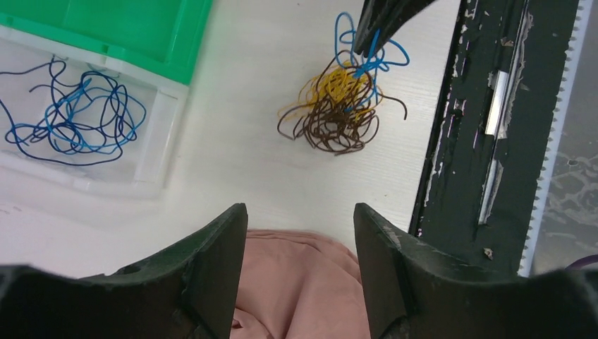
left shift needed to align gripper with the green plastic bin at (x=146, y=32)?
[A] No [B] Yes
[B]
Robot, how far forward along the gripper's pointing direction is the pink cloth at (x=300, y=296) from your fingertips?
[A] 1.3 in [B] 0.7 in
[B]
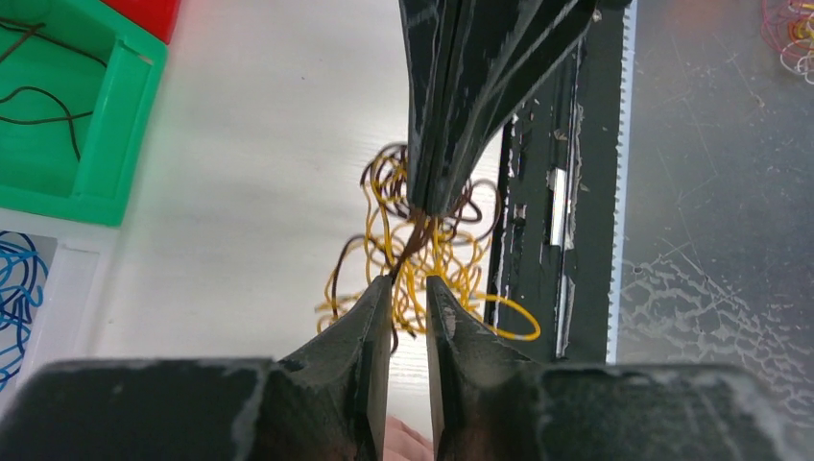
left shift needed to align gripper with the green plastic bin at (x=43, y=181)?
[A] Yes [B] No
[A]
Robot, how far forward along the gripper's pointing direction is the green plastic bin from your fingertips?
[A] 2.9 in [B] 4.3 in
[B]
